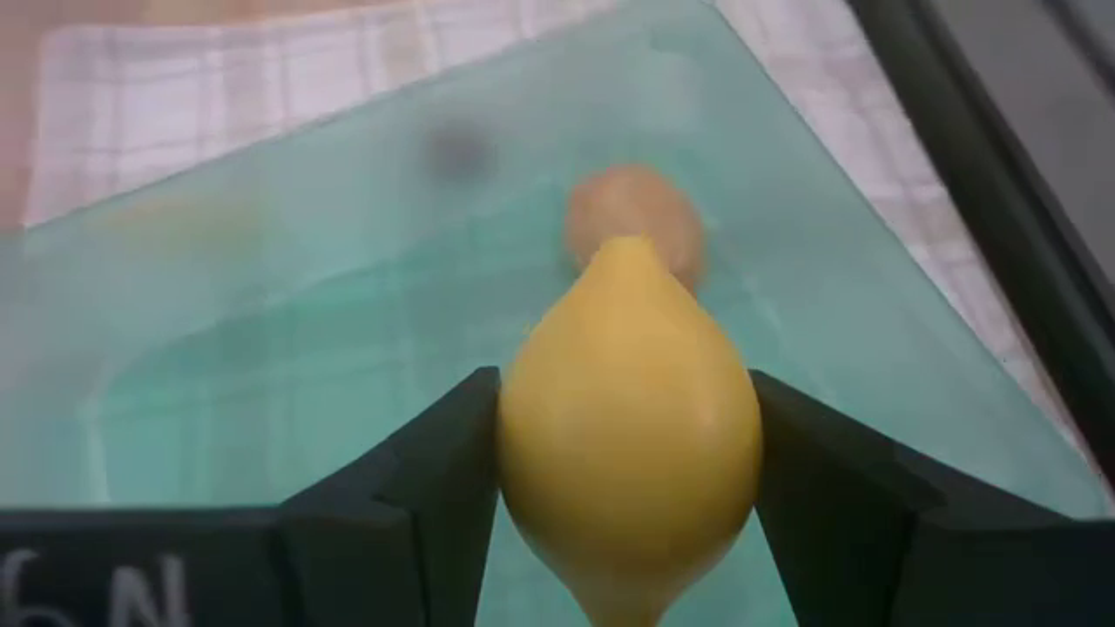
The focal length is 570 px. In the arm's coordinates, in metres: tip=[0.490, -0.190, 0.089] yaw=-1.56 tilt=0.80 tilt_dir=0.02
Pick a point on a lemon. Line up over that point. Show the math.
Lemon: at (628, 410)
Where the gripper would land: (610, 403)
Error right in the image: about 0.000 m
Error up in the image: about -0.009 m
Image right, in the arm's axes = (cos(yaw), sin(yaw)) = (cos(-1.56), sin(-1.56)) = (0.011, -1.000)
Image up, in the arm's axes = (-sin(yaw), cos(yaw)) = (1.000, 0.011)
Move = error right * image right + error up * image up = 0.000 * (0.011, -1.000) + (-0.009) * (1.000, 0.011) = (-0.009, 0.000) m
Goal = tip + move = (0.490, -0.190) + (-0.009, 0.000) = (0.481, -0.190) m
Length of the move = sqrt((-0.009)^2 + 0.000^2) = 0.009 m
Lined up before moving (within 0.02 m)? 0.009 < 0.02, so yes
